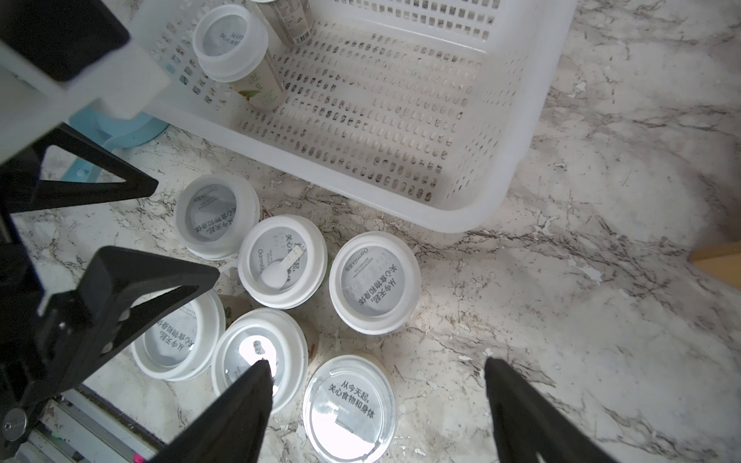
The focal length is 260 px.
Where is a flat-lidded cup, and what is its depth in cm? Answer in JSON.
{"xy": [348, 409], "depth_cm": 19.2}
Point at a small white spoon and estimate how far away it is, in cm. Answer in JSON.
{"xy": [281, 268], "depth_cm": 20.8}
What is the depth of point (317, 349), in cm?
25.8
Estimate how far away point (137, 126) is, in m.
0.319
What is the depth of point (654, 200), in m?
0.250
